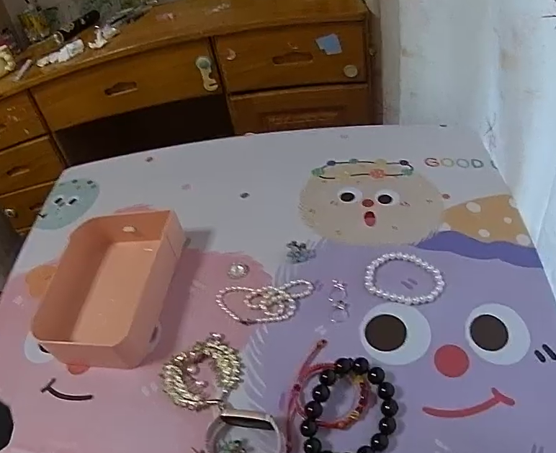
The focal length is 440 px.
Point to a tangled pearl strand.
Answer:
[264, 297]

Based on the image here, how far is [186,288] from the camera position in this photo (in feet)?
1.51

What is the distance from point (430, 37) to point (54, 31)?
52.88 inches

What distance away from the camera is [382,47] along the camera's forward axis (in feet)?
2.82

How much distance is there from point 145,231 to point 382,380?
1.054 feet

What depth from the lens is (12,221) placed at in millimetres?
1303

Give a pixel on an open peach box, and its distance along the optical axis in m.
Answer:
[102,297], 0.467 m

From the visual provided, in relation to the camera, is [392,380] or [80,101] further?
[80,101]

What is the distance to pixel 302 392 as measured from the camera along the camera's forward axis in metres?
0.36

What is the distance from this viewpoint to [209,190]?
1.900 ft

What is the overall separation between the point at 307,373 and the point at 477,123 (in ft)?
1.54

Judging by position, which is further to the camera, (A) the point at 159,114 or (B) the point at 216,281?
(A) the point at 159,114

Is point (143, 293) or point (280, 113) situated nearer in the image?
point (143, 293)

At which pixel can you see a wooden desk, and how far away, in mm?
[181, 66], 978 mm

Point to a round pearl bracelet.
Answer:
(405, 279)

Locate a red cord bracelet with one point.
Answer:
(311,384)

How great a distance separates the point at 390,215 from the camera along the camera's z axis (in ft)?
1.64

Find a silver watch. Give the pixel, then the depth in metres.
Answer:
(246, 441), 0.329 metres

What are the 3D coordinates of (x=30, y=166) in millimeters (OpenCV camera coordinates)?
(-720, -215, 1158)

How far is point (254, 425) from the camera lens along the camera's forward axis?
1.108ft

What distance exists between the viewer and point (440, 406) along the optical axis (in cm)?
32.7

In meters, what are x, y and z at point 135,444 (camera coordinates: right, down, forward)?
(-0.126, 0.187, 0.337)

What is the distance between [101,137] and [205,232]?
0.95 m
